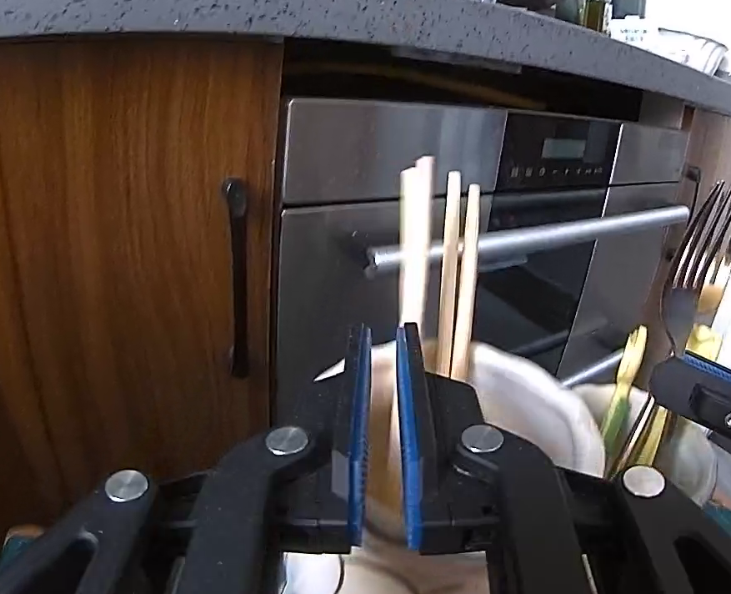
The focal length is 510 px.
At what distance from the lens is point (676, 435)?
184 millimetres

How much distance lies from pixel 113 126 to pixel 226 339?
0.176 m

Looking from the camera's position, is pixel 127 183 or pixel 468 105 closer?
pixel 127 183

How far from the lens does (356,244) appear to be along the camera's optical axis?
39.6cm

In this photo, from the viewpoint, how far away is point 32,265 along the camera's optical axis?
10.97 inches

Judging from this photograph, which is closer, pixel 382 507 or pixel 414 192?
pixel 382 507

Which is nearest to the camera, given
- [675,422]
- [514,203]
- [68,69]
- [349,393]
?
[349,393]

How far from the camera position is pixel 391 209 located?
39.8cm

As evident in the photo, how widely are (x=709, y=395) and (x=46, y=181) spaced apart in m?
0.346

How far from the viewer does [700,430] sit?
18.0 centimetres

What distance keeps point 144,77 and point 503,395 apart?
10.23 inches

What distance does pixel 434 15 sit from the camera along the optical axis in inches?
12.06

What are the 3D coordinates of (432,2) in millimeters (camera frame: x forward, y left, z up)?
(300, -45, 195)

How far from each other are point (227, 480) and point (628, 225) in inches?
21.74

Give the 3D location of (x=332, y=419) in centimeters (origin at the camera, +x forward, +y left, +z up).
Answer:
(9.3, 0.6, -2.3)

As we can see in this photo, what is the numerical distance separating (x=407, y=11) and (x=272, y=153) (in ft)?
0.431

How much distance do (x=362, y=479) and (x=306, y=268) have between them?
0.308 metres

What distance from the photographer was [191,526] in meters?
0.072

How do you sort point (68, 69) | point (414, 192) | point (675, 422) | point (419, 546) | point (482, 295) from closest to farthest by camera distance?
point (419, 546)
point (414, 192)
point (675, 422)
point (68, 69)
point (482, 295)

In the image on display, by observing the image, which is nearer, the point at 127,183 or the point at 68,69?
the point at 68,69

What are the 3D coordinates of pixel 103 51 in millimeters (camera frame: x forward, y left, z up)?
(243, 154, 135)

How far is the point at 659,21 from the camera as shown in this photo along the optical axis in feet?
3.088

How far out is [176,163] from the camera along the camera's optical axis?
0.980 ft
